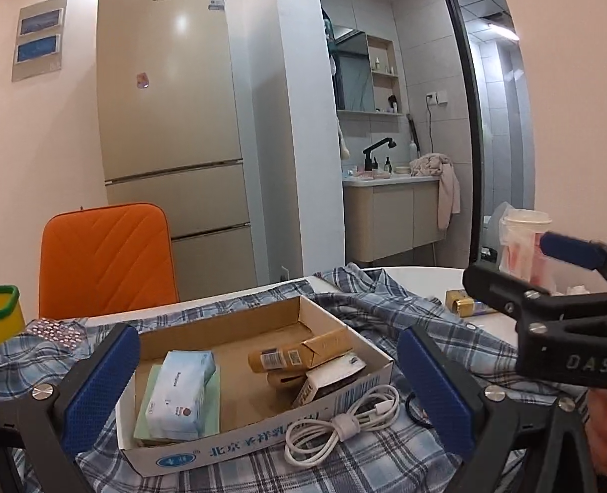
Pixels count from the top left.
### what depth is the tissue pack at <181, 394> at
The camera is 7.8 inches from the tissue pack at <181, 394>.

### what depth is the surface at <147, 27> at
The camera is 31.8 inches from the surface at <147, 27>.

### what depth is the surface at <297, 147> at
The camera is 50.2 inches from the surface at <297, 147>.

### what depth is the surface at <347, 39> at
The camera is 66.5 inches from the surface at <347, 39>.

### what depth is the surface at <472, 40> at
The camera is 92.6 inches from the surface at <472, 40>.

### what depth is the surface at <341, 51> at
The camera is 66.9 inches from the surface at <341, 51>.

